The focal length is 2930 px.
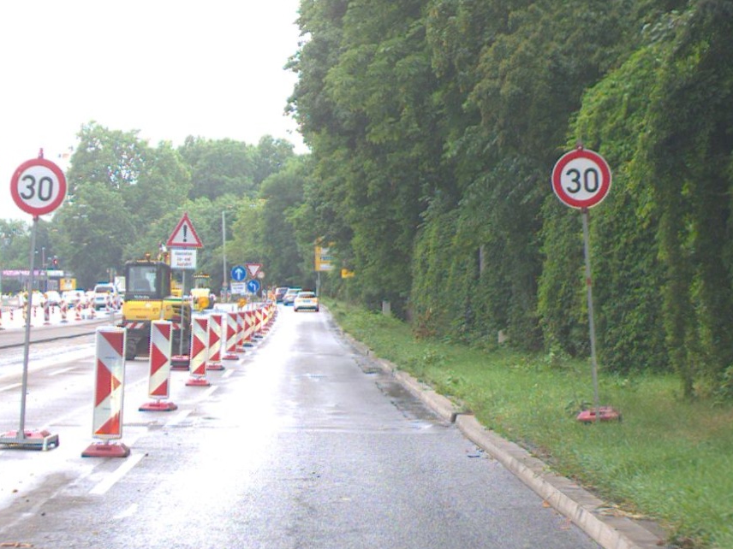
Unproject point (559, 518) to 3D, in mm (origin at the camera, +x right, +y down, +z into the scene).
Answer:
(1377, 1726, 20858)

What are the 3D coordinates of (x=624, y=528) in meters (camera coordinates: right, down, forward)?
(1.66, 1.62, 18.82)

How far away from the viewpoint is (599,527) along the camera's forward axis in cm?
2009

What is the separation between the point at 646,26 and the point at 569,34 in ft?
4.34

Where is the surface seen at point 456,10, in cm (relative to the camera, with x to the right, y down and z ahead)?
(175, -508, 5692)

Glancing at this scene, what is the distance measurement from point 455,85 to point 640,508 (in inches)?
1669

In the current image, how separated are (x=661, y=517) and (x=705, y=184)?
579 inches

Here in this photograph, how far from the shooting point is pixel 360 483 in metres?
24.7

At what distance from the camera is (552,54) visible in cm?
5081

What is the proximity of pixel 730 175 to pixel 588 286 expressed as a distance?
19004 mm

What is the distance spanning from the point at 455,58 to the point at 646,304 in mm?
17565

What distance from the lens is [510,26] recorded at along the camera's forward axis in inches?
2199

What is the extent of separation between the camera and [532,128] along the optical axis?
52.1 meters

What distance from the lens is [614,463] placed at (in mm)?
22914

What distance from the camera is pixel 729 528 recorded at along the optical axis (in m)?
17.0

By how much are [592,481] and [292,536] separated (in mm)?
5102

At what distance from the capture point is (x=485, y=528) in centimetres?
2017

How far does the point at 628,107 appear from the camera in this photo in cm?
4554
